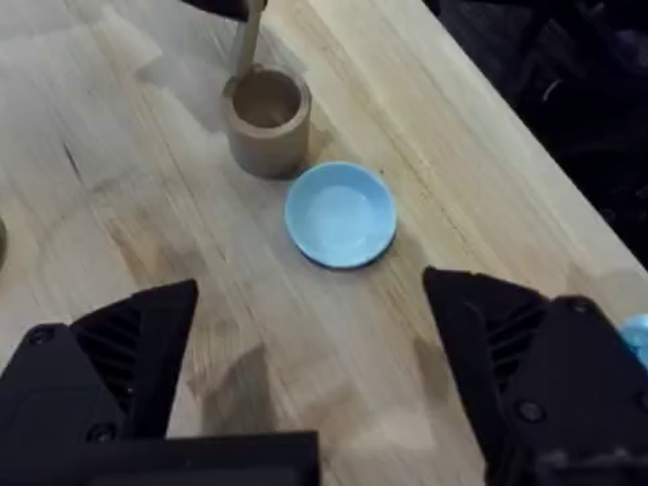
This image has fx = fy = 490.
Euclidean the small plate located at x=342, y=213–the brown cup located at x=266, y=99 - 9.8 cm
the brown cup located at x=266, y=99 length estimate - 7.4 cm
the small plate located at x=342, y=213 width, estimated - 7.8 cm
required jaw opening for the brown cup located at x=266, y=99 - 5.2 cm
